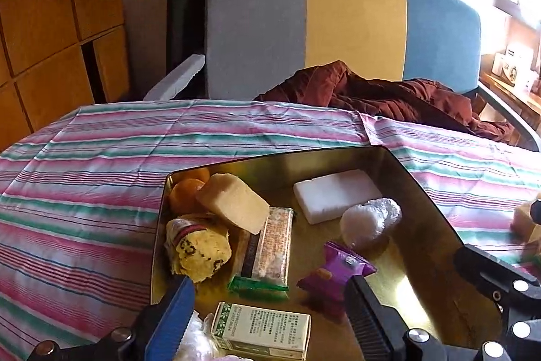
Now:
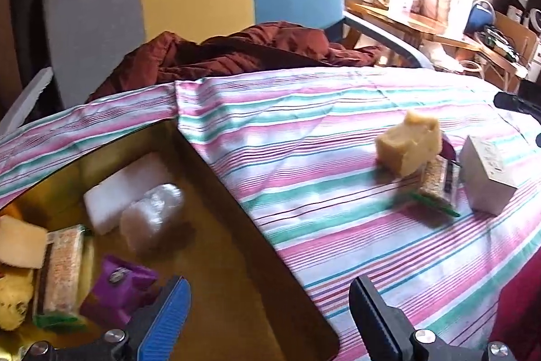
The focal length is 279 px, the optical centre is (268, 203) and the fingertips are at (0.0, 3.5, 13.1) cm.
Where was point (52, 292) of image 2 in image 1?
[262, 260]
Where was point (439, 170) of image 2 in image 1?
out of view
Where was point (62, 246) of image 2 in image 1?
[272, 221]
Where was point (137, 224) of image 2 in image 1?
[364, 224]
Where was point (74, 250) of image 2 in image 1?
[288, 228]
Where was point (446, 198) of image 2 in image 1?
out of view
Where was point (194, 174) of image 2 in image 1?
[398, 197]
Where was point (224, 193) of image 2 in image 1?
[438, 219]
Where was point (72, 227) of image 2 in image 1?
[282, 208]
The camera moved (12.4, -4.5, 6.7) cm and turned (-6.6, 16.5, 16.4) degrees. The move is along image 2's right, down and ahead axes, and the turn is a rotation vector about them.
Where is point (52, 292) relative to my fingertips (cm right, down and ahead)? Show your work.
In image 1: (262, 260)
Lens distortion: too large to triangulate
Depth by eye ≈ 18.1 cm
Right of the camera ≈ -19.0 cm
Down from the camera ≈ 7.8 cm
From the fingertips = (right, down, depth) - fingertips = (-19.0, 7.8, 18.1) - (0.0, 3.5, 13.1) = (-19.0, 4.3, 5.0) cm
Between the fingers? no
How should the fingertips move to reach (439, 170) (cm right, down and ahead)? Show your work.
In image 1: out of view, so can't triangulate
Depth by eye ≈ 28.8 cm
Right of the camera ≈ 20.4 cm
Down from the camera ≈ -3.9 cm
From the fingertips = (right, down, depth) - fingertips = (20.4, -3.9, 28.8) - (0.0, 3.5, 13.1) = (20.4, -7.4, 15.7) cm
Between the fingers? no
